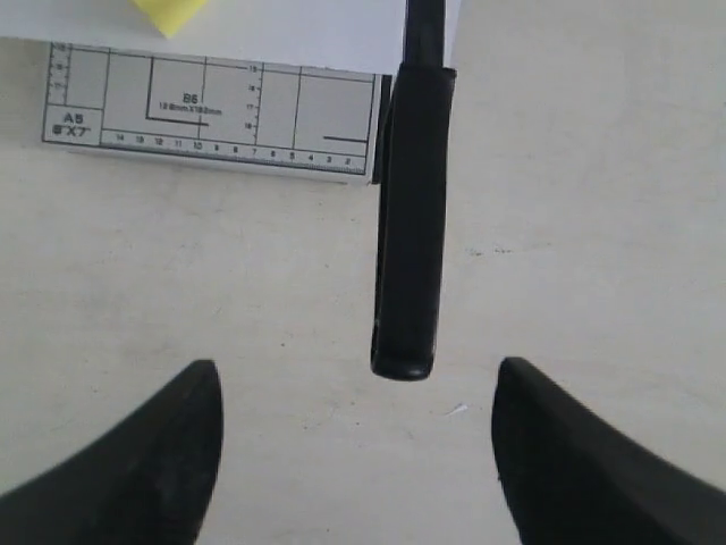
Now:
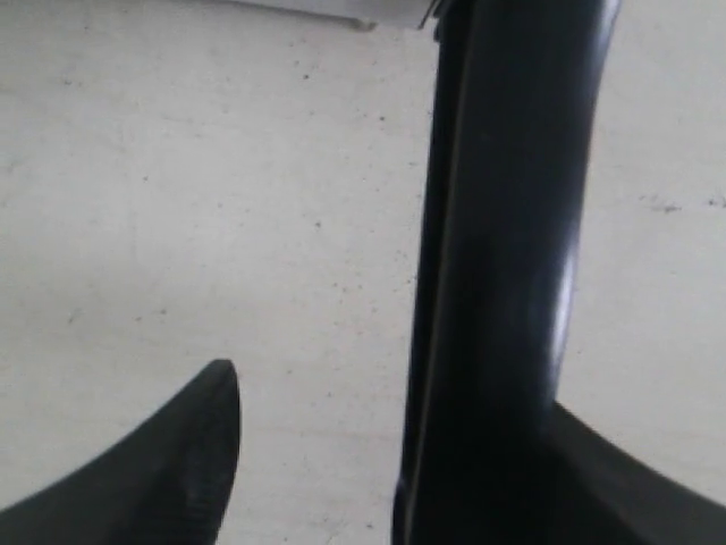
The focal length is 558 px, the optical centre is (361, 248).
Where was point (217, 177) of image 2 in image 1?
[282, 248]
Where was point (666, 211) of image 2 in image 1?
[477, 255]
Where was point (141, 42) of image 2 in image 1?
[250, 193]
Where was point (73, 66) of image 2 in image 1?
[222, 204]
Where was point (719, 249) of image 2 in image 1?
[502, 270]
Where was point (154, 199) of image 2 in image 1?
[256, 258]
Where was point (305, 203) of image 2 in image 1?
[321, 257]
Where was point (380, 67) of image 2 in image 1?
[351, 199]
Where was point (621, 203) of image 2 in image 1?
[457, 252]
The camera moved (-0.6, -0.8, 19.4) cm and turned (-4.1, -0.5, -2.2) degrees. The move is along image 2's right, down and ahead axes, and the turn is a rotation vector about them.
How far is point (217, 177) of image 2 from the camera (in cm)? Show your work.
Same point in image 1: (282, 248)
Lens distortion: small
Corrected for the turn = (282, 248) rotated by (4.1, 0.5, 2.2) degrees = (288, 205)
Disparity in x = 288 - 217 = 71 px
Pixels from centre = 288 - 361 = -73 px
Depth = (focal length · move right - pixels from centre · move ahead) / disparity = (558 · (-0.6) - (-73) · 19.4) / 71 = (-334.8 - (-1416.2)) / 71 = 1081.4 / 71 = 15.2 cm
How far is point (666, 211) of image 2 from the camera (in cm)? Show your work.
Same point in image 1: (477, 255)
Lens distortion: small
Corrected for the turn = (477, 255) rotated by (4.1, 0.5, 2.2) degrees = (483, 220)
Disparity in x = 483 - 666 = -183 px
Pixels from centre = 483 - 361 = 122 px
Depth = (focal length · move right - pixels from centre · move ahead) / disparity = (558 · (-0.6) - 122 · 19.4) / (-183) = (-334.8 - 2366.8) / (-183) = -2701.6 / (-183) = 14.8 cm
